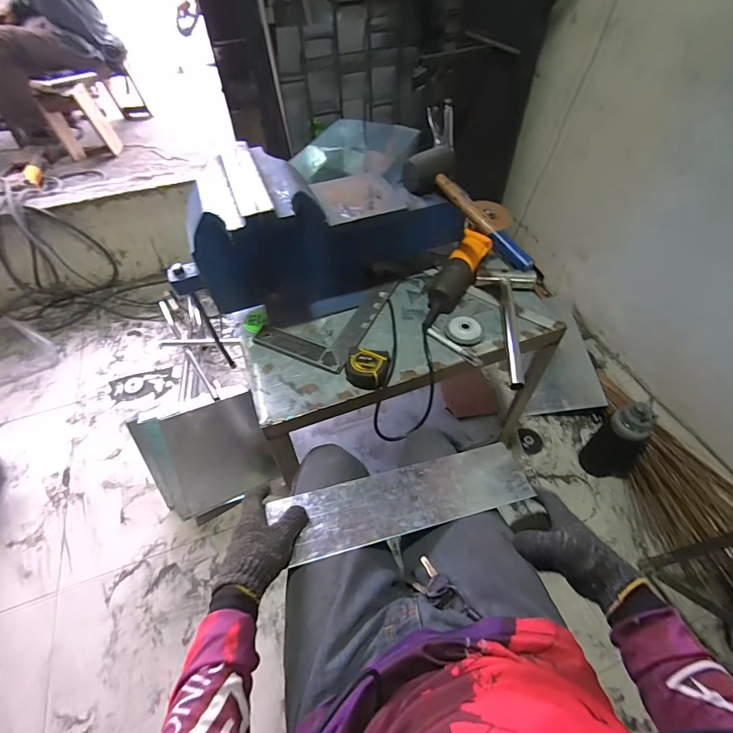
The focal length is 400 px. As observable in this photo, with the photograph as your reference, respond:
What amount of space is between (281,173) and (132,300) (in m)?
1.29

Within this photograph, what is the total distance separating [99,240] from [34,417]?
70.8 cm

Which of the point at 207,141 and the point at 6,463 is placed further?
the point at 207,141

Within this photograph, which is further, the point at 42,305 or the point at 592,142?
the point at 42,305

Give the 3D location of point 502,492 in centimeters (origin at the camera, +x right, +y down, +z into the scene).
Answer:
(19.7, 18.3, 57.7)

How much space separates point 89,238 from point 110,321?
321 millimetres

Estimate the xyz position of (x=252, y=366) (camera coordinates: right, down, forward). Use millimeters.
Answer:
(-210, 1, 734)

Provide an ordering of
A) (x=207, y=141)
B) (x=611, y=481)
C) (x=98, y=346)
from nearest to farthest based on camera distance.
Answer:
(x=611, y=481) → (x=98, y=346) → (x=207, y=141)

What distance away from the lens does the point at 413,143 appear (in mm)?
1007

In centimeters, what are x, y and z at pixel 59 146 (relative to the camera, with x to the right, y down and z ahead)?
(-142.6, -102.3, 184.8)

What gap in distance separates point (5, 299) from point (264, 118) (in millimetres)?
1251

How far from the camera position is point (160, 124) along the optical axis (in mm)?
2194

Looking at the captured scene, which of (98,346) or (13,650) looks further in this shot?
(98,346)

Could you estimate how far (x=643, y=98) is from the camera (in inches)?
42.99

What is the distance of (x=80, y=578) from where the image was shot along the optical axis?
39.55 inches

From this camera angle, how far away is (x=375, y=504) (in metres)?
0.57

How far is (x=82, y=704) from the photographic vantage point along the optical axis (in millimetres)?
849

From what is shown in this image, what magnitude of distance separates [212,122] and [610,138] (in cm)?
196.9

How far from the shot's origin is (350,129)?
109.3cm

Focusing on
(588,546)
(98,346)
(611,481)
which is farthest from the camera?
(98,346)

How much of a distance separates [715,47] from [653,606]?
1.25m

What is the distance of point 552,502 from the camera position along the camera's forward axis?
0.56m

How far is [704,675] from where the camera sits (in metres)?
0.37
